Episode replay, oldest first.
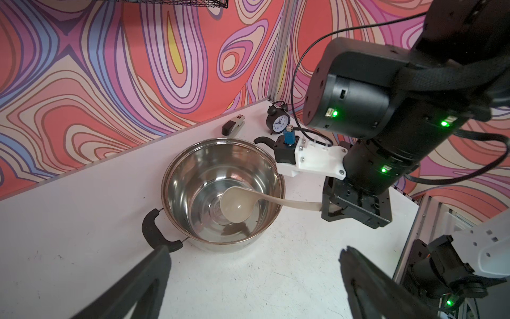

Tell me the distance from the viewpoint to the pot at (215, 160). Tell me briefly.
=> The depth is 480 mm.
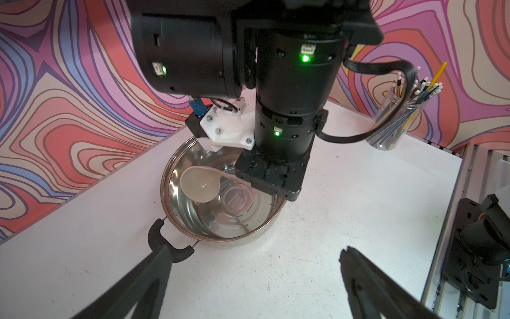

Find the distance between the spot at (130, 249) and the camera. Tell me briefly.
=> I'd say 390 mm.
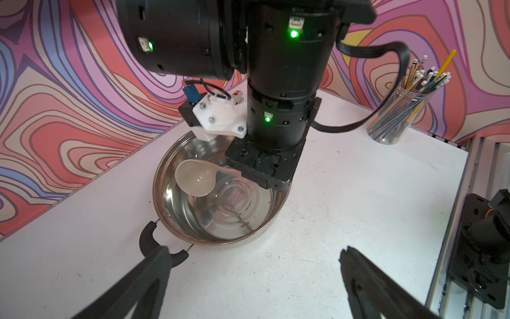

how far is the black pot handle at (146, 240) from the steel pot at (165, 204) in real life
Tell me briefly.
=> 63 mm or so.
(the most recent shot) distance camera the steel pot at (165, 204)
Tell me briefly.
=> Estimated at 316 mm.
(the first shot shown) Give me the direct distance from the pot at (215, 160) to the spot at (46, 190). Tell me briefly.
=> Roughly 414 mm.
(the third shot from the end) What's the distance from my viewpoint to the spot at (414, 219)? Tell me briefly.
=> 532 mm, roughly.
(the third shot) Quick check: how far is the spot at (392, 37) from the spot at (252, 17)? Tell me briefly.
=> About 586 mm apart.
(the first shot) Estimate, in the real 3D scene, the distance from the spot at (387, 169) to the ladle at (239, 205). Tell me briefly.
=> ~285 mm
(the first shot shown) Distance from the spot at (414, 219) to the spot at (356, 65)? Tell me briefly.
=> Just about 615 mm.
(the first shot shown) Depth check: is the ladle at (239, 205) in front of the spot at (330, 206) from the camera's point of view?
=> No
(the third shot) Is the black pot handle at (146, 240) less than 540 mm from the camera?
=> Yes
